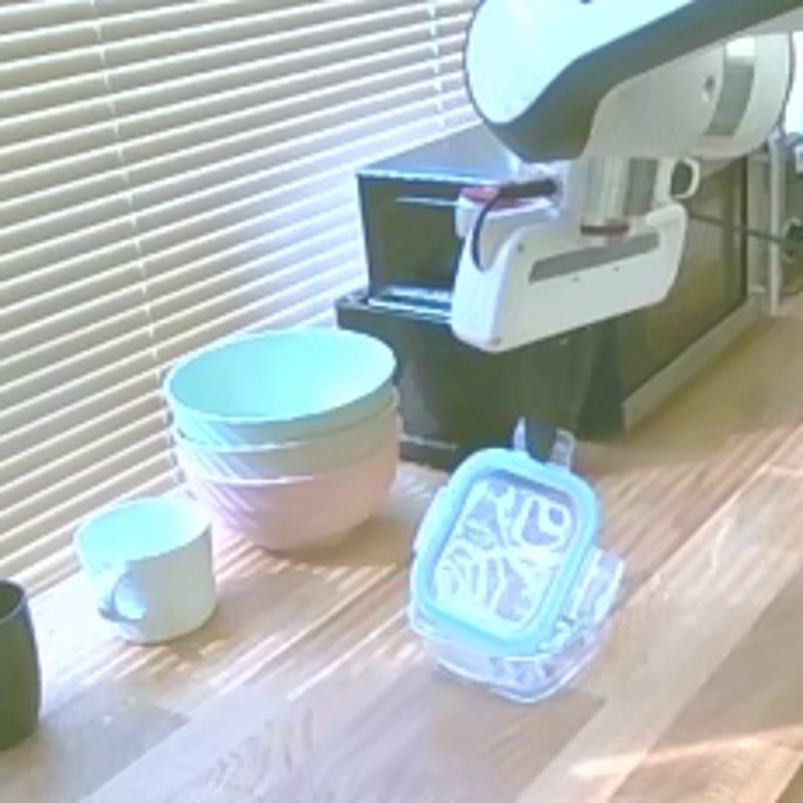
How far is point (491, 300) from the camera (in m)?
0.792
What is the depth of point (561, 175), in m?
0.805
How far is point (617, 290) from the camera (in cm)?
88.8
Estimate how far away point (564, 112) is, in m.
0.657
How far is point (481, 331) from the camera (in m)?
0.802
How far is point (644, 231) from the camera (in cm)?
89.2
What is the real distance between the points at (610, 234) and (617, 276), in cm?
5.1
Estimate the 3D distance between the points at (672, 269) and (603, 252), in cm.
8.5
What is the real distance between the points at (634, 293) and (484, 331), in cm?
14.8
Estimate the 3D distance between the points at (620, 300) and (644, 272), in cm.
2.8
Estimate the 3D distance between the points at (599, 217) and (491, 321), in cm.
9.2
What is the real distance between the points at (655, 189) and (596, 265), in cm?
6.0
